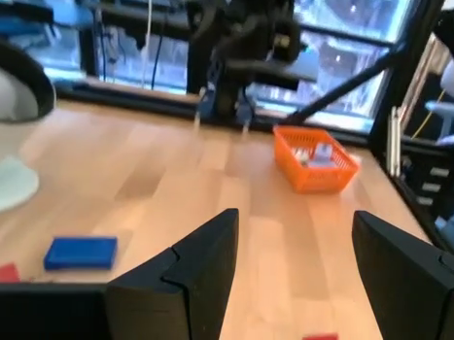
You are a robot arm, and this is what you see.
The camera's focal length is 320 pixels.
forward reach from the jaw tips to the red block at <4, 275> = 5.0 in
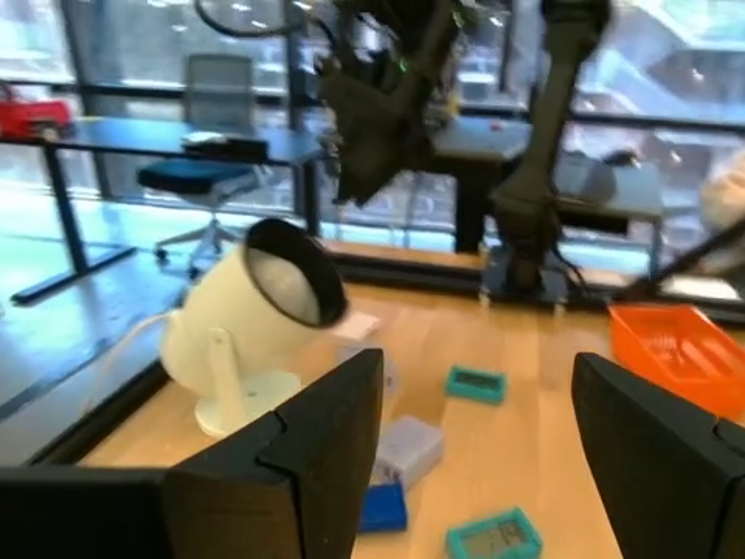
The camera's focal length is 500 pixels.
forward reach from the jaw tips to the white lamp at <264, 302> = 10.0 in
